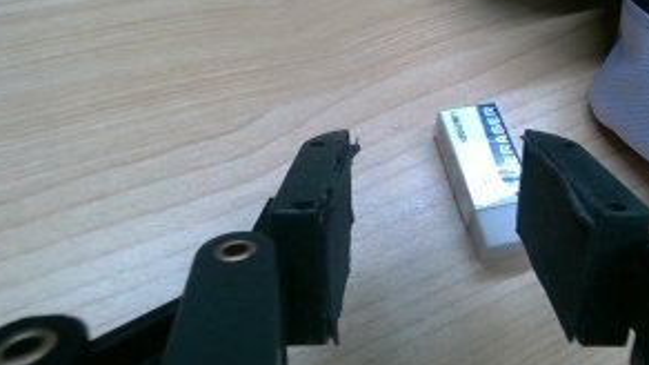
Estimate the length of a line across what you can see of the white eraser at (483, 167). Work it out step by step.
True span ≈ 4.2 cm
Edge pixels: (463, 108), (512, 254)
Span in the image = √((512 − 463)² + (254 − 108)²) = 154 px
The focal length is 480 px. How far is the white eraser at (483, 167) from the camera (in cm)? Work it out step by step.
Depth = focal length × true span / span in the image = 480 × 4.2 / 154 = 13.1 cm
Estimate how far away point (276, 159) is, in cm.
14.1
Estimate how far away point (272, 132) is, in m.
0.146
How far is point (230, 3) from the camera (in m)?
0.178
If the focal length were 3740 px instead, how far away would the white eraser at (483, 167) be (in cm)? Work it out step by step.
Depth = focal length × true span / span in the image = 3740 × 4.2 / 154 = 102.0 cm
